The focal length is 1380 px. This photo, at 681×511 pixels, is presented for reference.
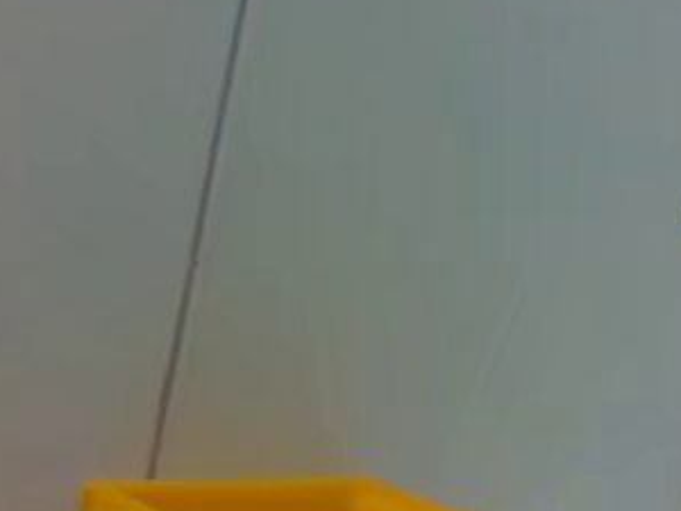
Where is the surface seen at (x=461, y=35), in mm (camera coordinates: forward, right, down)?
(545, 48, -87)

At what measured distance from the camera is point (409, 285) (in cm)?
54.8

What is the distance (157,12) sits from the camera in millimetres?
429

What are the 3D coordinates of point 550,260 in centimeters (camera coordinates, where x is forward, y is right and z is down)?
(62.2, 9.4, 0.2)

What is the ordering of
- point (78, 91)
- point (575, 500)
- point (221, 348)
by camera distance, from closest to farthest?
point (78, 91) < point (221, 348) < point (575, 500)

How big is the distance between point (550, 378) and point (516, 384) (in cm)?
2.7

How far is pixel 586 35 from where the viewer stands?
612mm

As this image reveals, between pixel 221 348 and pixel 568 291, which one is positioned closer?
pixel 221 348

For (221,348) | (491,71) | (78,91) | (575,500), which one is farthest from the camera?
(575,500)

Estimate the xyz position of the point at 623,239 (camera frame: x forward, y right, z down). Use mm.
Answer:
(666, 135, -8)

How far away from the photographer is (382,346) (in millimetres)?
542

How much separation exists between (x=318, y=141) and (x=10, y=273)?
135mm

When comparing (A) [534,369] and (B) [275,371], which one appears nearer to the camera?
(B) [275,371]

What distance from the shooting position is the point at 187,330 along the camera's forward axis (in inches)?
18.18

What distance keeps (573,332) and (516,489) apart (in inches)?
3.04

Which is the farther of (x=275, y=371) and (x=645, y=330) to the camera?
(x=645, y=330)

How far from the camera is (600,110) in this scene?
631 millimetres

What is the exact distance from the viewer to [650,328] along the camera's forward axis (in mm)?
701

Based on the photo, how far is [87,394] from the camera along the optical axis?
17.09 inches

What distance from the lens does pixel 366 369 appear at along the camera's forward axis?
0.537m

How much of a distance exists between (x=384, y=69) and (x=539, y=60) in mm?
101

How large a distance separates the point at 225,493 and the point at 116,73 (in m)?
0.152

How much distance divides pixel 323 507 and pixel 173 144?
0.156 m
